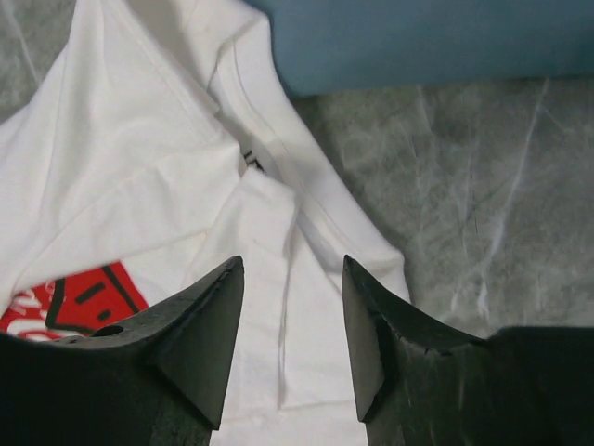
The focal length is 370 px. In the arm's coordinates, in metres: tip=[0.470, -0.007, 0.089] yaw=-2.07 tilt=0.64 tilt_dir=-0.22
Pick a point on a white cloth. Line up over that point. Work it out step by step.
White cloth: pixel (289, 279)
Going straight down, the gripper lands at: (322, 220)
Offset right in the picture: about -0.021 m
Offset up in the picture: about -0.040 m
Picture right, in the arm's axes = (cos(yaw), sin(yaw)) = (cos(-2.07), sin(-2.07)) = (-0.479, -0.878)
Picture up, in the arm's axes = (-sin(yaw), cos(yaw)) = (0.878, -0.479)
Move = offset right * picture right + offset up * picture up = -0.021 * (-0.479, -0.878) + (-0.040) * (0.878, -0.479) = (-0.025, 0.038) m
Target = tip + move = (0.470, -0.007) + (-0.025, 0.038) = (0.445, 0.031) m
Length of the move = sqrt((-0.025)^2 + 0.038^2) = 0.045 m
Lined up before the move (within 0.02 m)? 0.045 >= 0.02, so no
